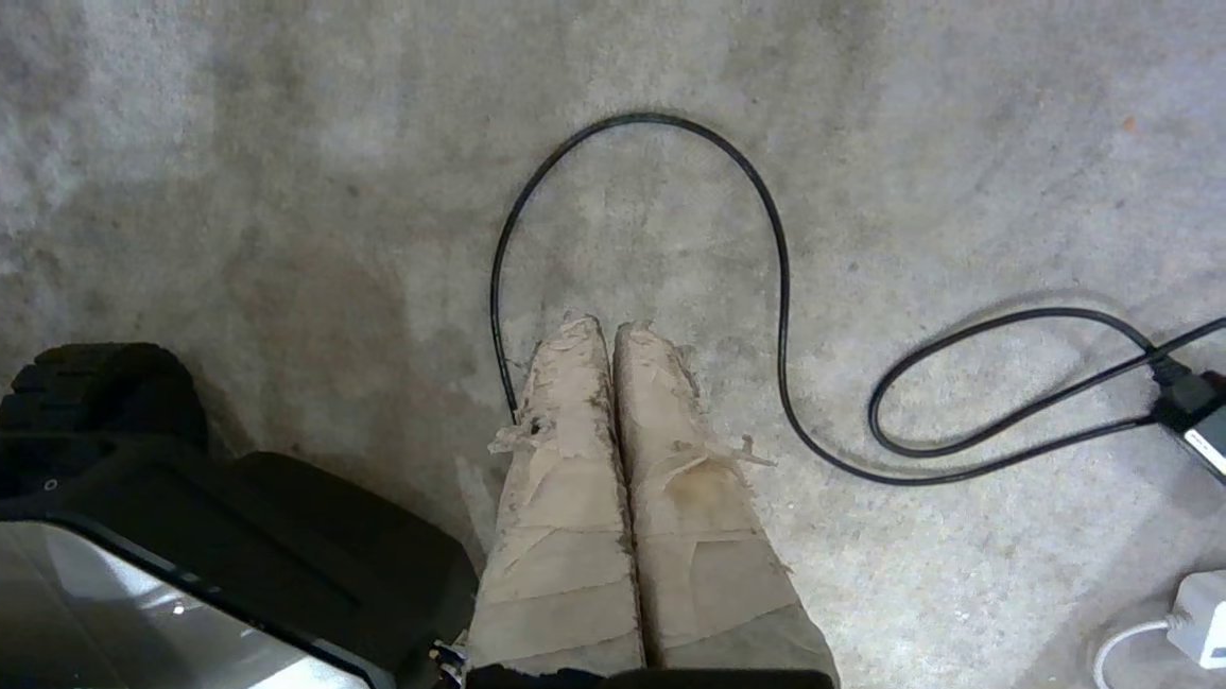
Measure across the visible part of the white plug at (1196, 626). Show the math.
Actual span ≈ 7.2 cm
Opposite edges: (1196, 573), (1196, 662)
Span in pixels = 662 - 573 = 89 px
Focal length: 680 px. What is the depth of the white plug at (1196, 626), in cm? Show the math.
Depth = focal length × actual span / span in pixels = 680 × 7.2 / 89 = 55.0 cm
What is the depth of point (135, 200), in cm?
47.0
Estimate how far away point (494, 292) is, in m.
0.476
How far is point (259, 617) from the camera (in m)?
0.302
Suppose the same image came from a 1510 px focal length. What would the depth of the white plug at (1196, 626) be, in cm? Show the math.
Depth = focal length × actual span / span in pixels = 1510 × 7.2 / 89 = 122.2 cm
